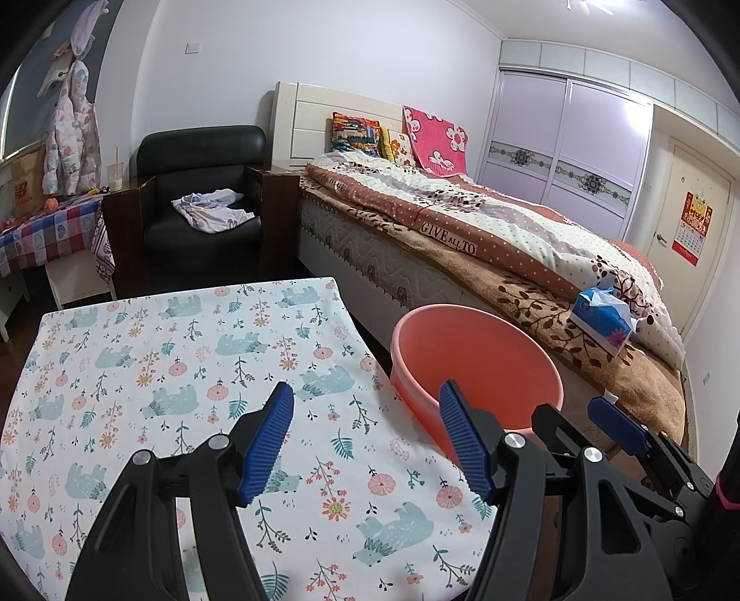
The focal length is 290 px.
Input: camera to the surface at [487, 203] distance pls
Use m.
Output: That's 0.779 meters.
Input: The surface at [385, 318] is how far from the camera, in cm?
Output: I'd estimate 91.6 centimeters.
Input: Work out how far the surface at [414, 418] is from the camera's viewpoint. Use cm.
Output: About 25.9 centimeters from the camera.
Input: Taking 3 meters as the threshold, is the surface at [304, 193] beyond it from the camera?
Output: No.
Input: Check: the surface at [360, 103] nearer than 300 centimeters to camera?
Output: Yes.
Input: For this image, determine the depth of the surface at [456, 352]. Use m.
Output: Close to 0.416 meters.
